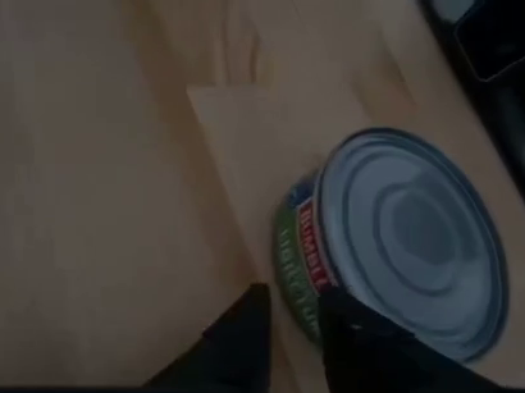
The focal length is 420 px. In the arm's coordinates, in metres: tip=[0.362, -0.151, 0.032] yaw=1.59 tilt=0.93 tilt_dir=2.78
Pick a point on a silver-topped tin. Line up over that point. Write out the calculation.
Silver-topped tin: at (402, 243)
Spot straight below the gripper: (251, 333)
Offset right in the picture ~ 0.039 m
Offset up in the picture ~ 0.027 m
Picture right, in the arm's axes = (cos(yaw), sin(yaw)) = (cos(1.59), sin(1.59)) = (-0.019, 1.000)
Picture up, in the arm's axes = (-sin(yaw), cos(yaw)) = (-1.000, -0.019)
Move = offset right * picture right + offset up * picture up = 0.039 * (-0.019, 1.000) + 0.027 * (-1.000, -0.019) = (-0.028, 0.038) m
Target = tip + move = (0.362, -0.151) + (-0.028, 0.038) = (0.334, -0.113) m
Length of the move = sqrt((-0.028)**2 + 0.038**2) = 0.047 m
Lined up to begin with (within 0.02 m)? 0.047 >= 0.02, so no
